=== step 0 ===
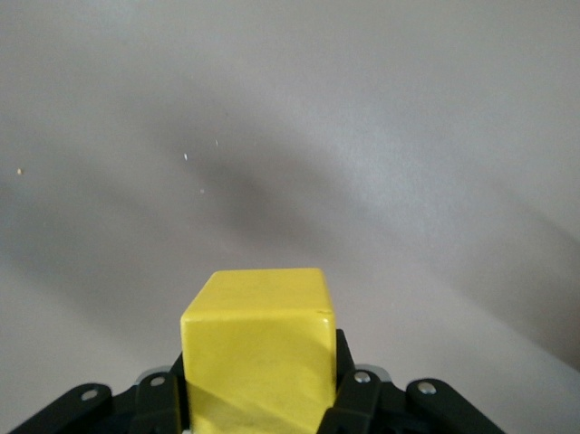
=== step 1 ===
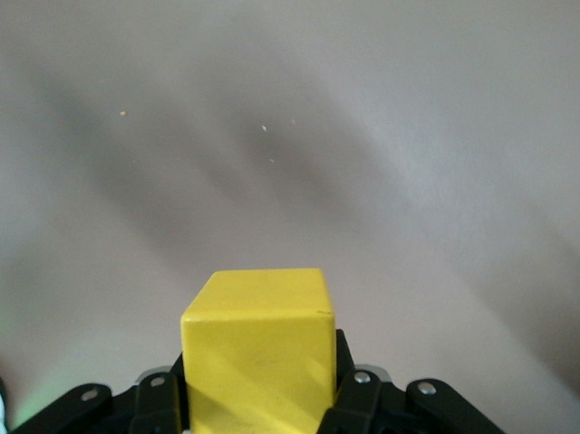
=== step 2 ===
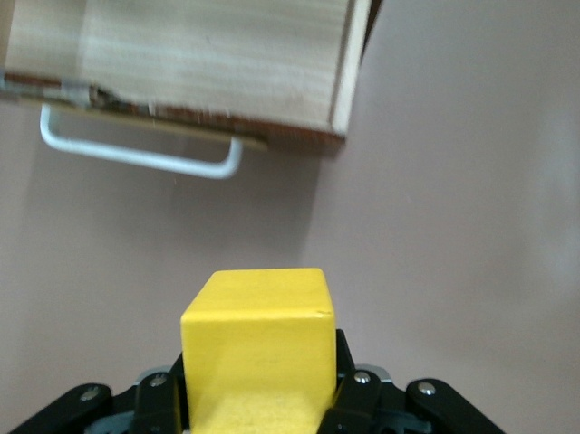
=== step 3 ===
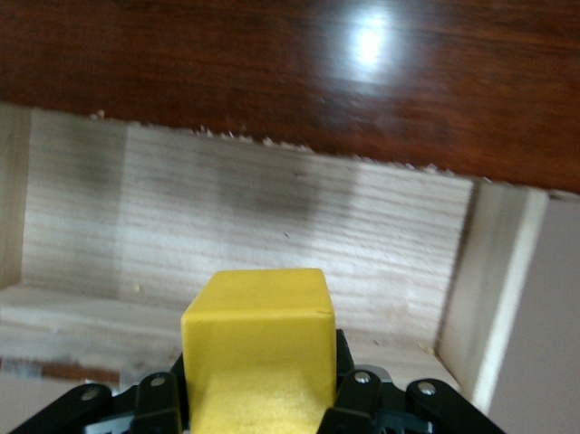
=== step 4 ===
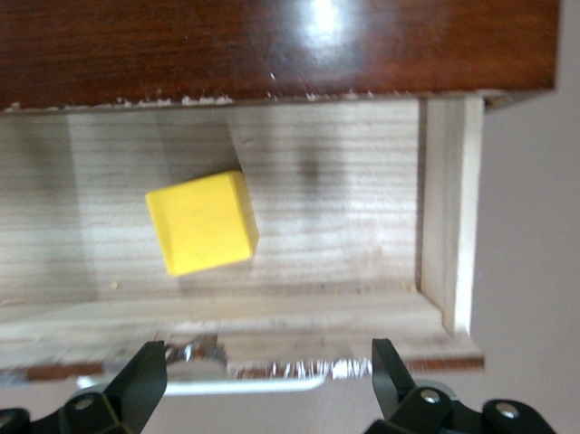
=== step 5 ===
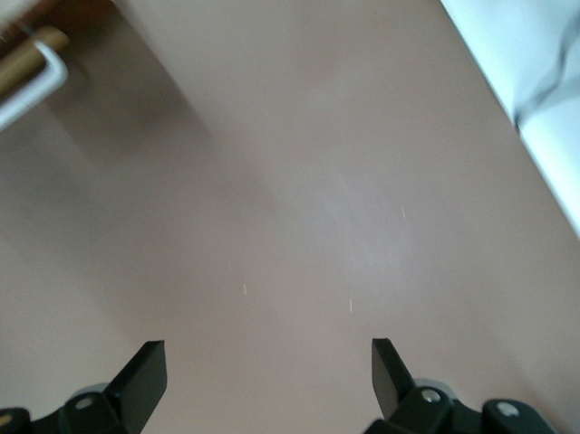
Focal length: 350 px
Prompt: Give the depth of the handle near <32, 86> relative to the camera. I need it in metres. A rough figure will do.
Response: 0.39 metres.

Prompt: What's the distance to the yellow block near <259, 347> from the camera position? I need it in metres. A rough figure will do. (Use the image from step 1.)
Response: 0.12 metres.

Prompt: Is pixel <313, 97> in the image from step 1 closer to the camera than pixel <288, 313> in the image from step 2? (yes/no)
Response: No.

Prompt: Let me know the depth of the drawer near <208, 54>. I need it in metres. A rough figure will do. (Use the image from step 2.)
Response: 0.30 metres.

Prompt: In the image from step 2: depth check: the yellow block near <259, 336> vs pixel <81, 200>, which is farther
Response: Pixel <81, 200>.

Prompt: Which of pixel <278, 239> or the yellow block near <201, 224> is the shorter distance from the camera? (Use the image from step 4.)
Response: The yellow block near <201, 224>.

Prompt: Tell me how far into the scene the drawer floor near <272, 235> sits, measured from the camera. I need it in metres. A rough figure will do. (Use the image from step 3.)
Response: 0.23 metres.

